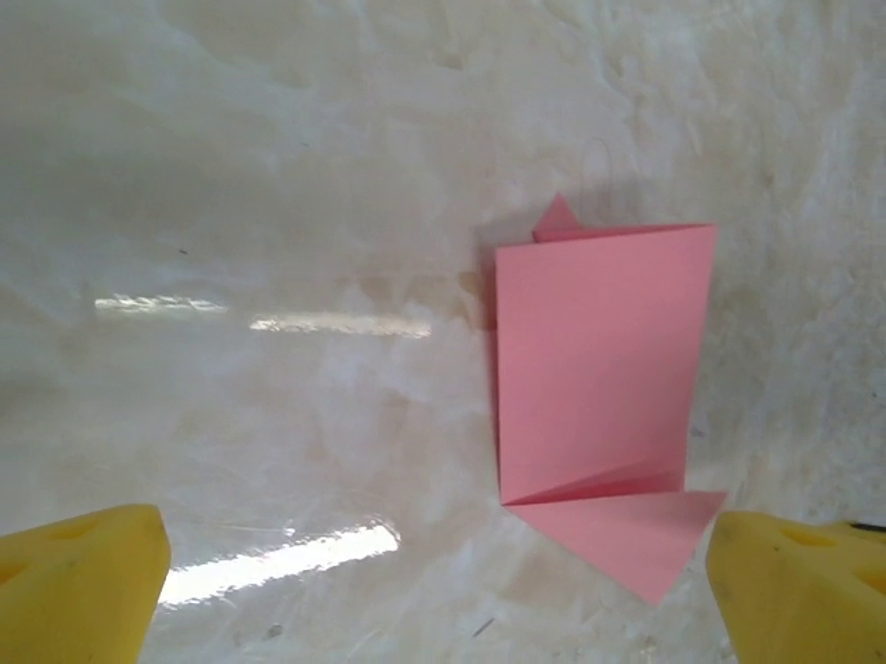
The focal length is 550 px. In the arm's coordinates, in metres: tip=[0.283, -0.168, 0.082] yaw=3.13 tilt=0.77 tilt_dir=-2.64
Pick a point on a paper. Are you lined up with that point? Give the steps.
Paper: pixel (602, 360)
Spot straight below the gripper: (273, 441)
Error right in the picture ≈ 0.118 m
Error up in the picture ≈ 0.013 m
Picture right, in the arm's axes = (cos(yaw), sin(yaw)) = (cos(3.13), sin(3.13)) = (-1.000, 0.012)
Picture up, in the arm's axes = (-sin(yaw), cos(yaw)) = (-0.012, -1.000)
Move = error right * picture right + error up * picture up = 0.118 * (-1.000, 0.012) + 0.013 * (-0.012, -1.000) = (-0.118, -0.012) m
New position = tip + move = (0.283, -0.168) + (-0.118, -0.012) = (0.165, -0.180) m
Length of the move = sqrt((-0.118)^2 + (-0.012)^2) = 0.119 m
Lined up (within 0.02 m)? 0.119 >= 0.02, so no
